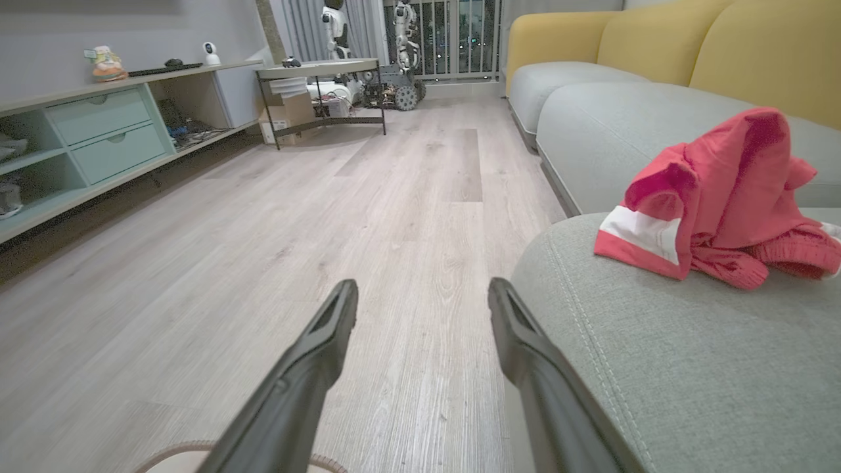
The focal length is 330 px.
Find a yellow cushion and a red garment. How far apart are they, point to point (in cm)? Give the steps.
Yellow cushion: pixel (769, 58), depth ≈ 97.2 cm
Red garment: pixel (707, 217), depth ≈ 26.6 cm
Difference in the image plane ≈ 101.2 cm
Depth difference = 97.2 - 26.6 = 70.6 cm
Distance = sqrt(difference in the image plane^2 + depth difference^2) = sqrt(101.2^2 + 70.6^2) = 123.4 cm
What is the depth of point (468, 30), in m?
3.48
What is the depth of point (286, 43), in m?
3.02
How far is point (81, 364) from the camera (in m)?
0.72
